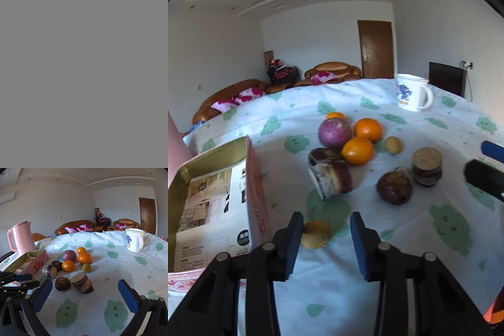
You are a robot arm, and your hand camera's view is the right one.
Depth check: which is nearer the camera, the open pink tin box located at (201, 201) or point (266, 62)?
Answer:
the open pink tin box located at (201, 201)
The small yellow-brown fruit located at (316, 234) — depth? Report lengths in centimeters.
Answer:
11 cm
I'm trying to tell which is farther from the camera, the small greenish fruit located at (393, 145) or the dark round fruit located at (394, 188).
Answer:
the small greenish fruit
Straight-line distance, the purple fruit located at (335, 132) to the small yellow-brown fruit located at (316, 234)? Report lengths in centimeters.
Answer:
14 cm
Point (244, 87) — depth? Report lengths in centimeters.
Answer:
248 cm
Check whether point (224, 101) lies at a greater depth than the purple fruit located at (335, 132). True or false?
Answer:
true
